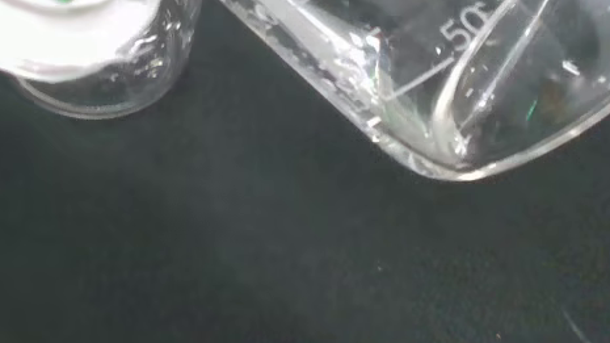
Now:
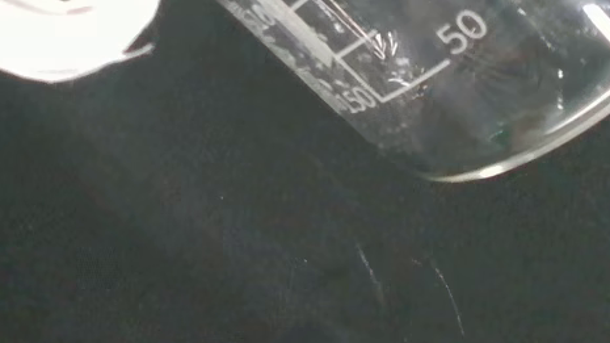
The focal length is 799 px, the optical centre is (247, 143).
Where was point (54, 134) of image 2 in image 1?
[180, 215]
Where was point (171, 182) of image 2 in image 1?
[315, 255]
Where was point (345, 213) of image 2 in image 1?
[537, 277]
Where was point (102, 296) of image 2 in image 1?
out of view
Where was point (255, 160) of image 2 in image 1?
[411, 224]
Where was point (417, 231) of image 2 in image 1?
out of view
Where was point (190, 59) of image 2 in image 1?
[319, 124]
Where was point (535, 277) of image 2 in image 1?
out of view
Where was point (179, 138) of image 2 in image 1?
[317, 207]
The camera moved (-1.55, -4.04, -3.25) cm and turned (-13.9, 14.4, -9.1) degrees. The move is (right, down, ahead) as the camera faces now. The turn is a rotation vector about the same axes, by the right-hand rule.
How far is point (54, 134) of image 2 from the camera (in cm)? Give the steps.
In image 1: (180, 215)
Lens distortion: small
Corrected for the turn = (180, 215) rotated by (13.9, -14.4, 9.1) degrees = (-28, -11)
Disparity in y = -11 - 134 = -145 px
Pixels from centre = -11 - 143 = -154 px
Depth = (focal length * move down - pixels from centre * move ahead) / disparity = (799 * (-4.04) - (-154) * (-3.25)) / (-145) = (-3227.96 - 500.5) / (-145) = -3728.46 / (-145) = 25.7 cm
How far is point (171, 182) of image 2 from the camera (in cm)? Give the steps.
In image 1: (315, 255)
Lens distortion: small
Corrected for the turn = (315, 255) rotated by (13.9, -14.4, 9.1) degrees = (110, 53)
Disparity in y = 53 - 182 = -129 px
Pixels from centre = 53 - 143 = -90 px
Depth = (focal length * move down - pixels from centre * move ahead) / disparity = (799 * (-4.04) - (-90) * (-3.25)) / (-129) = (-3227.96 - 292.5) / (-129) = -3520.46 / (-129) = 27.3 cm
